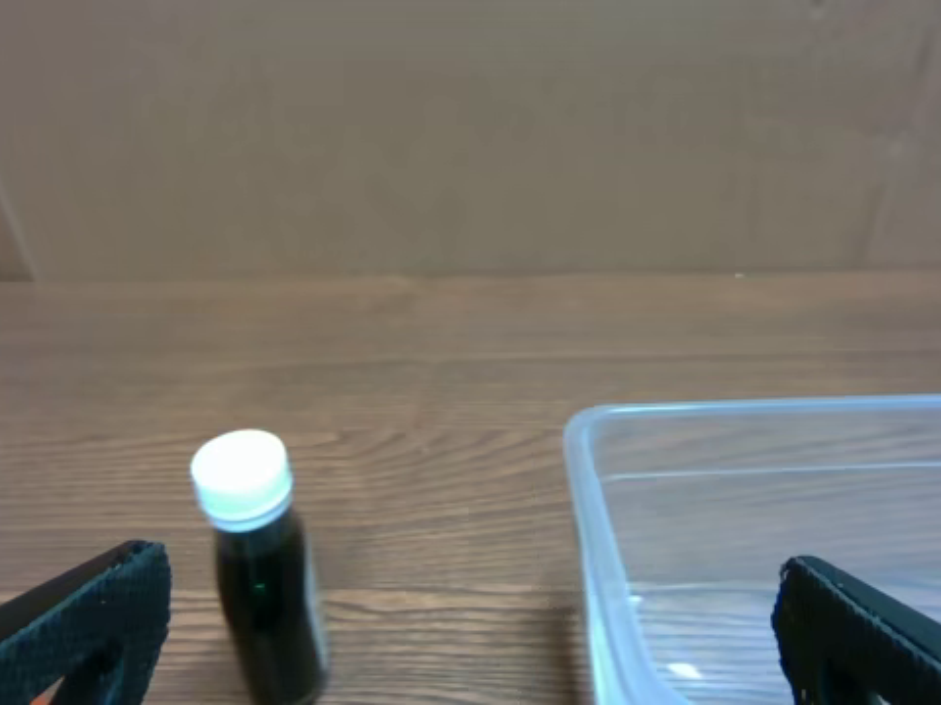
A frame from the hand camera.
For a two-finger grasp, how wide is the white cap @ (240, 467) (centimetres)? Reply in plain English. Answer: The span of the white cap @ (240, 467) from edge to edge is 3.0 centimetres.
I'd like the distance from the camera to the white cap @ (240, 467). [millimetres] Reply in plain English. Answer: The white cap @ (240, 467) appears at a camera distance of 208 millimetres.
